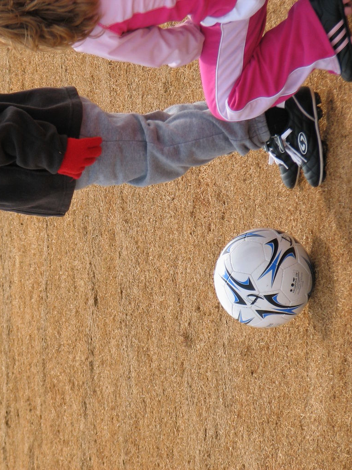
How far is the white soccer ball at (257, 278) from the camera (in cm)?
780.6
